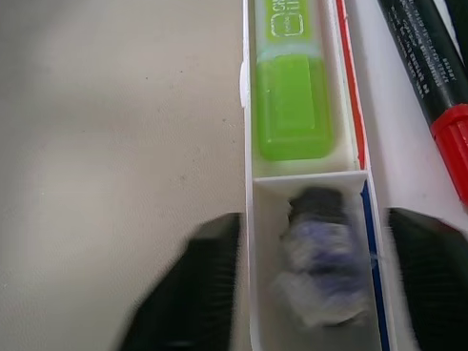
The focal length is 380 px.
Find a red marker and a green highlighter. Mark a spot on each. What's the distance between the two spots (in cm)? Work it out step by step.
Red marker: pixel (460, 128), depth ≈ 12.4 cm
Green highlighter: pixel (294, 109), depth ≈ 13.2 cm
Gap in the image plane ≈ 5.6 cm
Depth gap = 13.2 − 12.4 = 0.8 cm
Straight-line distance = √(gap in the image plane² + depth gap²) = √(5.6² + 0.8²) = 5.7 cm
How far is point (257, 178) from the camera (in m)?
0.126
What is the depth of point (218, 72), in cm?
16.1
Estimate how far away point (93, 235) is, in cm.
13.7
